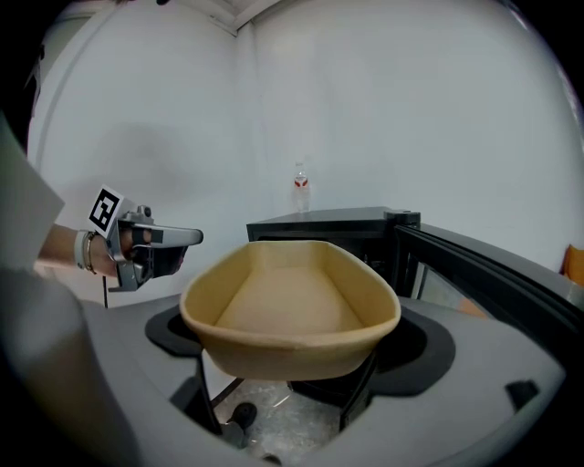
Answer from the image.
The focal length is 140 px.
The container @ (293, 300) — depth (centimeters)?
Answer:
About 12.8 centimeters from the camera.
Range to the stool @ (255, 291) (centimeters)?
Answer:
No stool in view, so I can't say.
For this image, is the spot at pixel (285, 141) less than 150 centimeters away from the camera?
Answer:
yes
Estimate the distance from the camera to the spot at pixel (263, 136). I need it in centimeters.
Answer:
The camera is 64.0 centimeters from the spot at pixel (263, 136).
